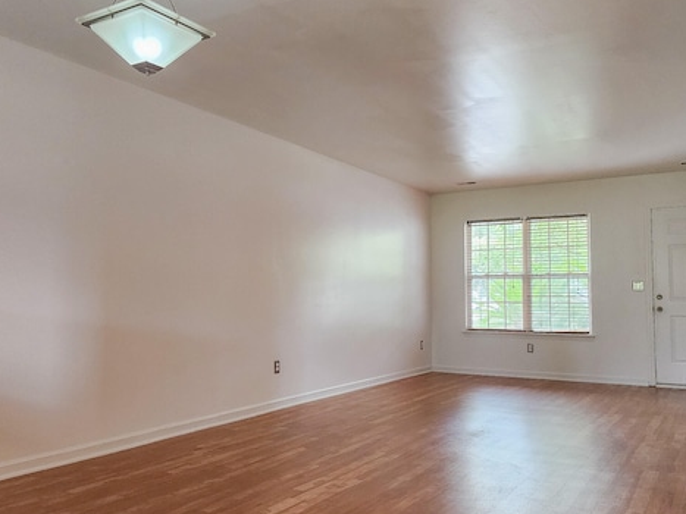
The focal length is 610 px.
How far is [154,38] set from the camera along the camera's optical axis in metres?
2.63

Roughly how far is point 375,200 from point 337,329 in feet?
5.51

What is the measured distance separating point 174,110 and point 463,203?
15.0ft

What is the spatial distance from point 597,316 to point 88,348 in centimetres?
570

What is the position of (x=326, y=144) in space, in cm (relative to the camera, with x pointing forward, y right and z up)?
(580, -15, 106)

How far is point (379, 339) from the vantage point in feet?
23.3

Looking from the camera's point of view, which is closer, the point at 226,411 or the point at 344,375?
the point at 226,411

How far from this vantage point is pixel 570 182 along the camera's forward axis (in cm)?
742

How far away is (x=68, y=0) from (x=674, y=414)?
5.39 m

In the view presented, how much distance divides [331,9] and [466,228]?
5.36m

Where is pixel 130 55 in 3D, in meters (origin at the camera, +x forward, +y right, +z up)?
(2.72, -0.93, 0.88)

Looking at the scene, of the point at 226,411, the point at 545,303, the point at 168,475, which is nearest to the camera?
the point at 168,475

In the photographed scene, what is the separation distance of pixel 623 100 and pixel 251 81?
8.77 ft

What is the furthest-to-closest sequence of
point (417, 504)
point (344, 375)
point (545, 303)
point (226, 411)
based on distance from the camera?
point (545, 303)
point (344, 375)
point (226, 411)
point (417, 504)

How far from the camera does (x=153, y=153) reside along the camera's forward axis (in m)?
4.43

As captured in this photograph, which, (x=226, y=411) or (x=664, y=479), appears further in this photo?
(x=226, y=411)

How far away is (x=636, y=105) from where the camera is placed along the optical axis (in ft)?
14.8

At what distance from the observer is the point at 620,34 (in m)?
3.35

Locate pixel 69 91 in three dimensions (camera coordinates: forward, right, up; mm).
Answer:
(3914, -1704, 1031)

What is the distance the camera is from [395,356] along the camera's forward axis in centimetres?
743

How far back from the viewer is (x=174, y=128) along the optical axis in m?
4.59

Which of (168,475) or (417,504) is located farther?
(168,475)

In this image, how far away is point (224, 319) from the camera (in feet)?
16.1
